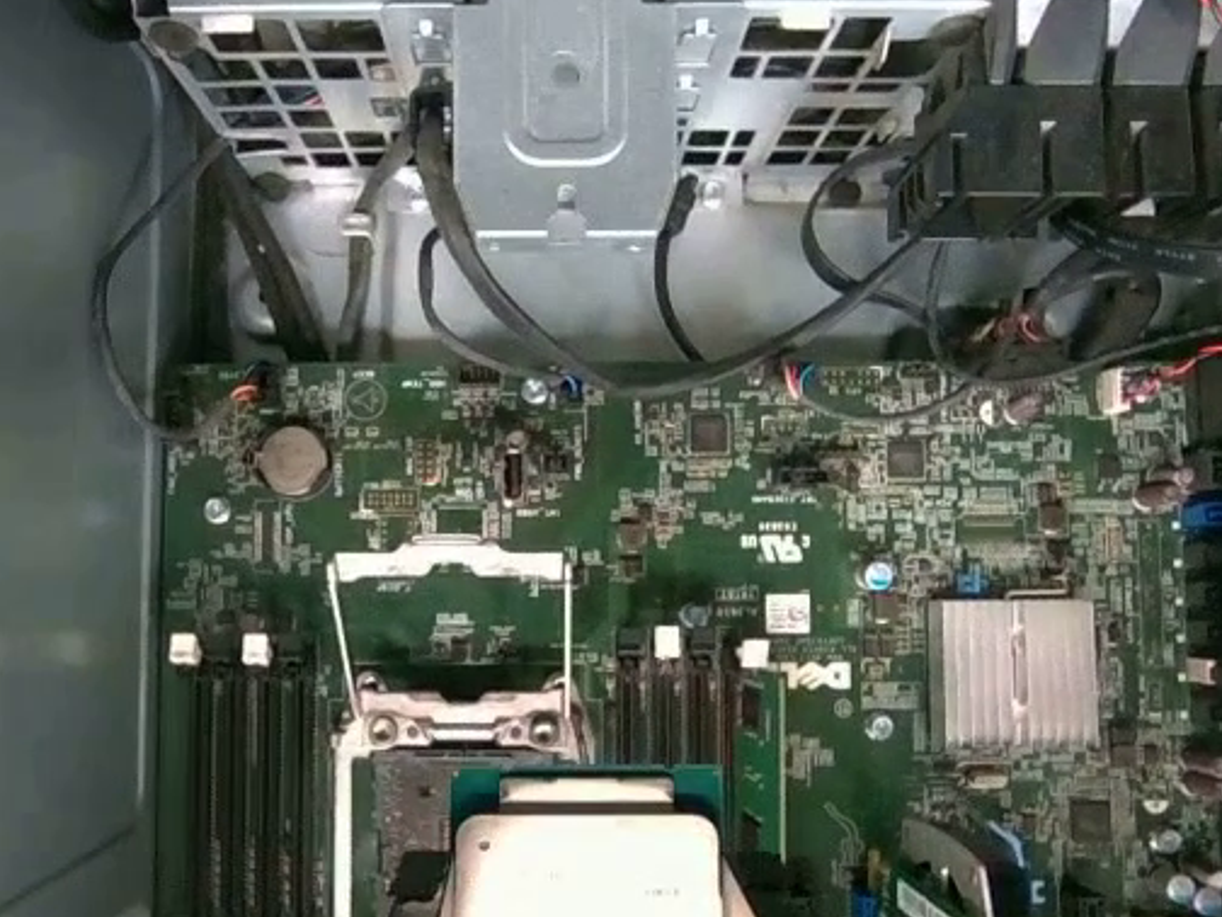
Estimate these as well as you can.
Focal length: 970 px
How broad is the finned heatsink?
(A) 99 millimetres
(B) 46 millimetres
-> B
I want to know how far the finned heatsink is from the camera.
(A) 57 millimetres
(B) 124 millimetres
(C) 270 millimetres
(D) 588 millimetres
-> C
